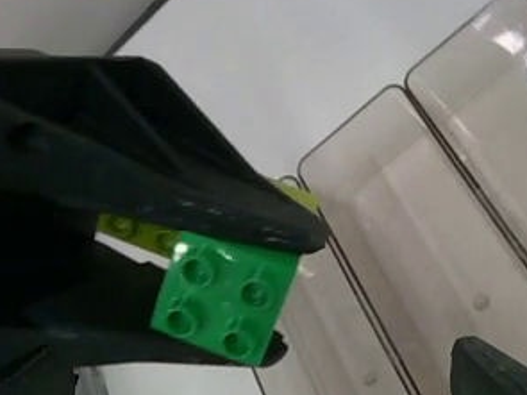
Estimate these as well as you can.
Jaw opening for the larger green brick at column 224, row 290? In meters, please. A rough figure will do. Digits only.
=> 0.03
